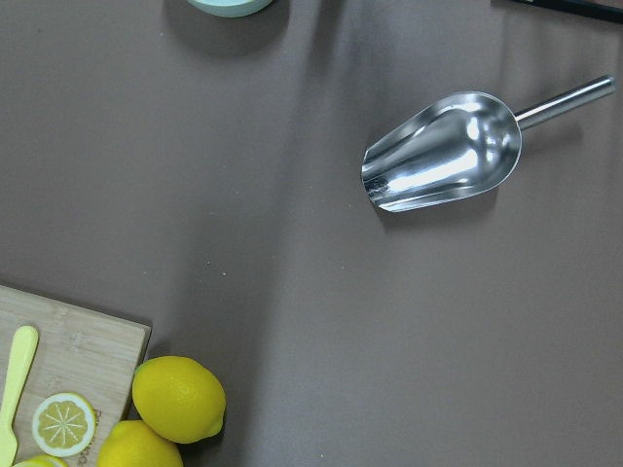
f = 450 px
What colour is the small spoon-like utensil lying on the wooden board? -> It is yellow.
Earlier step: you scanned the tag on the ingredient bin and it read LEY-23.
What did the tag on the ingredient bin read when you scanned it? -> LEY-23.
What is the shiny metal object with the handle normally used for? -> It is normally used for scooping up loose dry goods such as rice, flour or ice.
Distance between pixel (270, 39) and the metal scoop at (444, 152) please
Give it in cm. No need to be exact. -> 22
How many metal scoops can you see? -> Just one.
